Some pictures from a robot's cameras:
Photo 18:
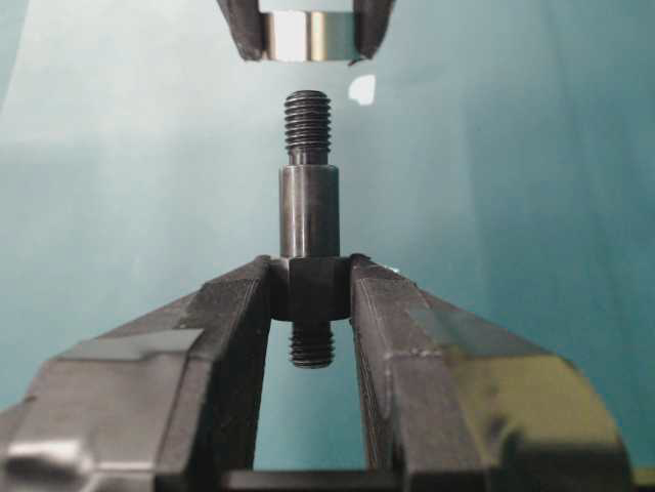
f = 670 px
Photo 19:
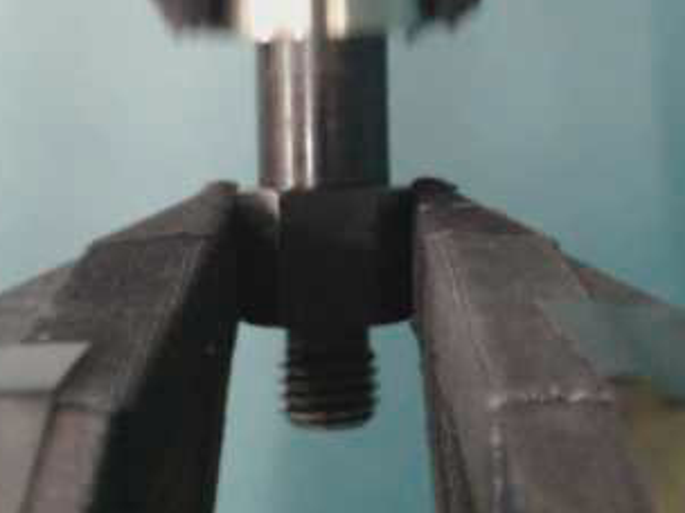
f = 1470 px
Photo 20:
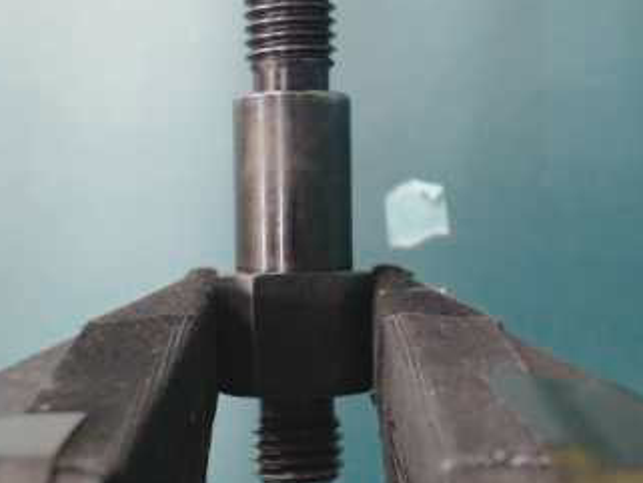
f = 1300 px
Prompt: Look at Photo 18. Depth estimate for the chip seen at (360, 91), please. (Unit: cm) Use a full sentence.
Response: The distance between the lens and the chip seen at (360, 91) is 29.3 cm.

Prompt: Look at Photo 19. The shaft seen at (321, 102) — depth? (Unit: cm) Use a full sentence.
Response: The shaft seen at (321, 102) appears at a camera distance of 15.6 cm.

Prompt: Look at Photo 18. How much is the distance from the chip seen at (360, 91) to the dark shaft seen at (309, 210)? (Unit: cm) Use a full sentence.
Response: A straight line from the chip seen at (360, 91) to the dark shaft seen at (309, 210) would be 15.1 cm long.

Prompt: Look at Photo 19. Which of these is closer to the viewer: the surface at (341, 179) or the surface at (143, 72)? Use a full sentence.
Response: Of the surface at (341, 179) and the surface at (143, 72), the one in front from the camera's view is the surface at (341, 179).

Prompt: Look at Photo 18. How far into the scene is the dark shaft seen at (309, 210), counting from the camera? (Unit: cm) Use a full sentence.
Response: The range from the camera to the dark shaft seen at (309, 210) is 15.7 cm.

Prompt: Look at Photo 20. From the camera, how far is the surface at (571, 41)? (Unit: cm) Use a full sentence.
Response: Measured from the camera, the surface at (571, 41) is 26.1 cm away.

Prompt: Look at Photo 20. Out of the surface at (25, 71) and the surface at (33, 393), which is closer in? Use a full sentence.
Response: Weighing the surface at (25, 71) against the surface at (33, 393) for camera distance, the nearer is the surface at (33, 393).

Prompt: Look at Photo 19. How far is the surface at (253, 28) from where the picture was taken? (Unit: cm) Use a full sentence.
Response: Measured from the camera, the surface at (253, 28) is 15.8 cm away.

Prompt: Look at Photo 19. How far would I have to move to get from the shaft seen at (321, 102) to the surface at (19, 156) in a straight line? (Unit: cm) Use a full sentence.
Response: The shaft seen at (321, 102) and the surface at (19, 156) sit about 13.3 cm from each other.

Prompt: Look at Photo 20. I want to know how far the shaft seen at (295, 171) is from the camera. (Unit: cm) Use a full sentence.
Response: The estimated depth of the shaft seen at (295, 171) from the camera is 15.7 cm.

